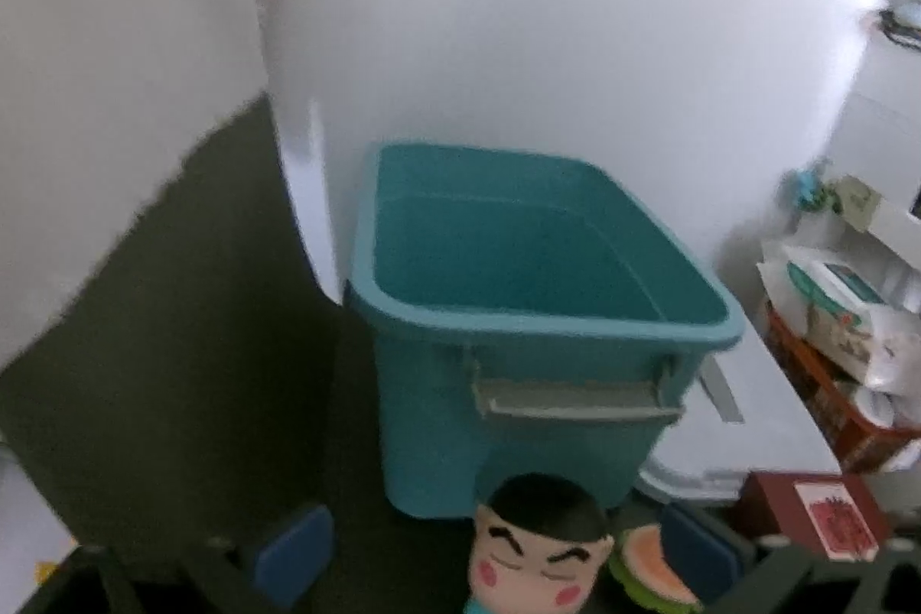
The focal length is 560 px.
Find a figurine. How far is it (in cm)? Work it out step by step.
Location: (544, 541)
Edge pixels: (470, 564), (595, 579)
Size in pixels = sqrt((595 - 470)^2 + (579 - 564)^2) = 126 px
Physical size ≈ 5.4 cm
Depth = focal length * physical size / size in pixels = 560 * 5.4 / 126 = 24.0 cm
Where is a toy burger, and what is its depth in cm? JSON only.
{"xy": [637, 562], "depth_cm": 27.8}
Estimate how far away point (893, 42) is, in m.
0.40
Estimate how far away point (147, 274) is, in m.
0.19
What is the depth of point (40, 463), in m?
0.12
